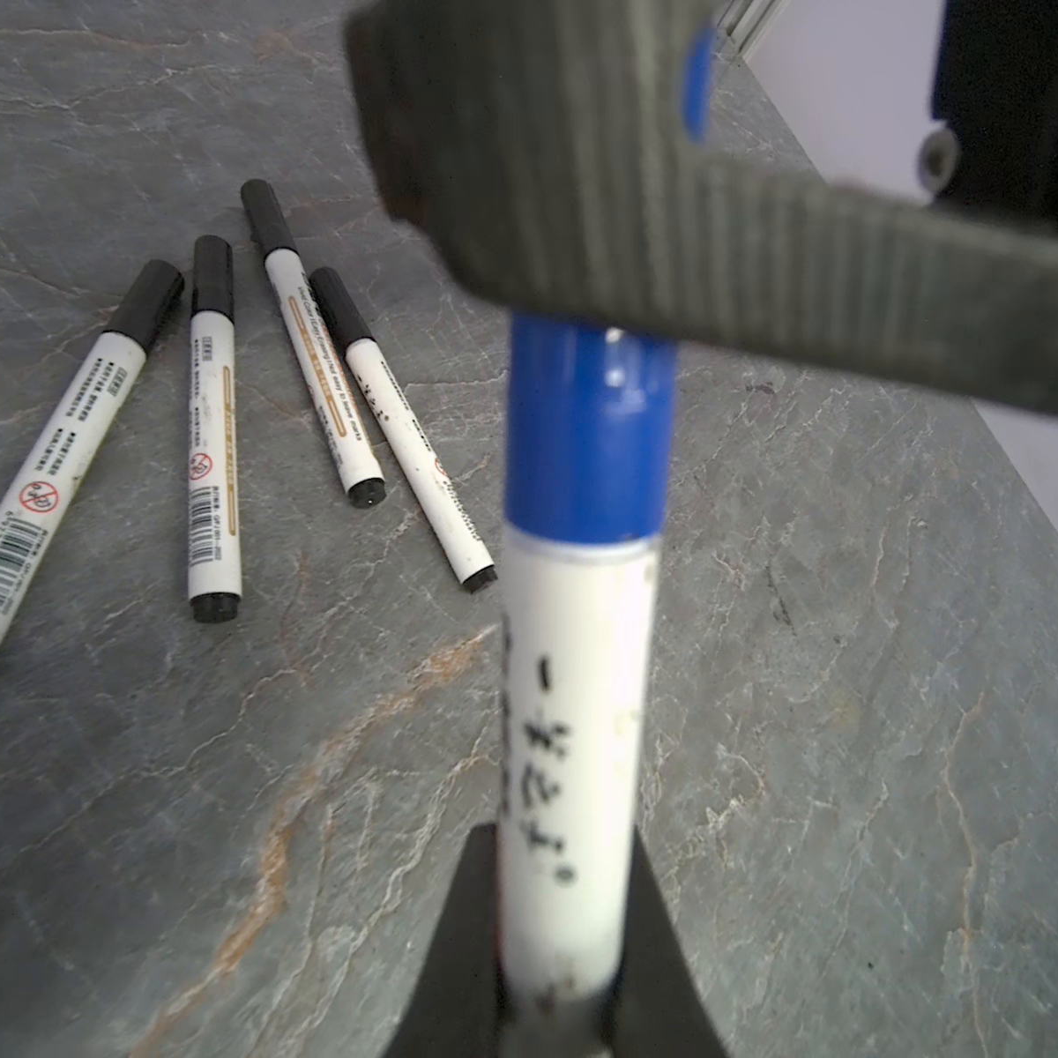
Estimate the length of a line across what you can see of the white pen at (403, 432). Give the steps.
Real size ≈ 13.7 cm
Edge pixels: (319, 269), (483, 586)
Size in pixels = √((483 − 319)² + (586 − 269)²) = 357 px
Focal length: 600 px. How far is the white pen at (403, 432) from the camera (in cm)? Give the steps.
Distance from the camera = focal length × real size ÷ size in pixels = 600 × 13.7 ÷ 357 = 23.0 cm
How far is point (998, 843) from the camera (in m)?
0.309
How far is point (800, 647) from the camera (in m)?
0.298
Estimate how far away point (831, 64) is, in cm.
57.3
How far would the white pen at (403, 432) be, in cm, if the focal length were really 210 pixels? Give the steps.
Distance from the camera = focal length × real size ÷ size in pixels = 210 × 13.7 ÷ 357 = 8.1 cm
